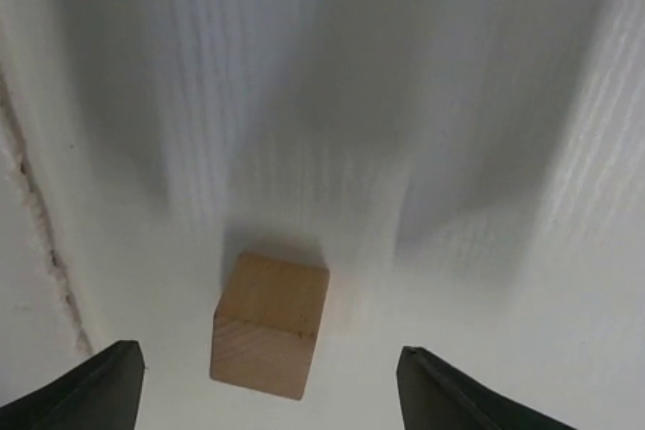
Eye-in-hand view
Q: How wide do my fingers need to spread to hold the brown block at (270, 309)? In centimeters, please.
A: The brown block at (270, 309): about 2.9 cm.
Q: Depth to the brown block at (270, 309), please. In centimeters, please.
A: Depth: 16.2 cm.
